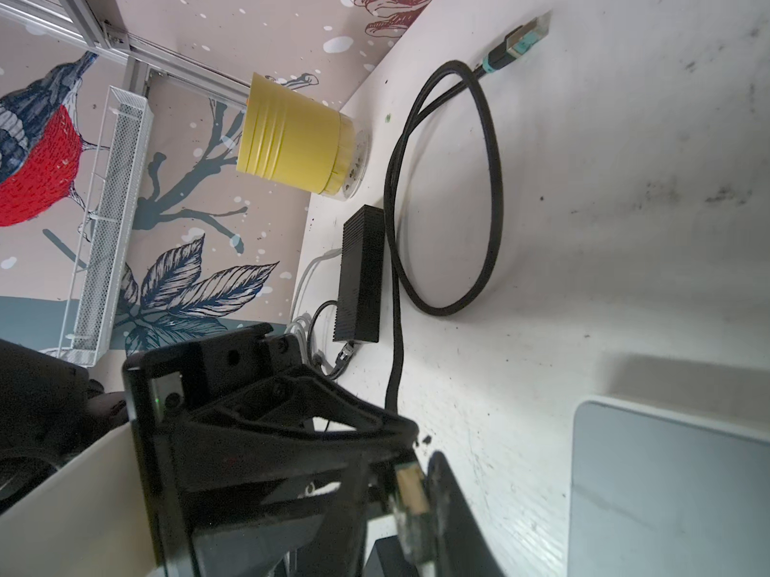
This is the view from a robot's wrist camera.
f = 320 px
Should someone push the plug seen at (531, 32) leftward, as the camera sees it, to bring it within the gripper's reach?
yes
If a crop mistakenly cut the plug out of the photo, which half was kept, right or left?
left
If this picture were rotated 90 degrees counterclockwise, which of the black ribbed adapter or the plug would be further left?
the plug
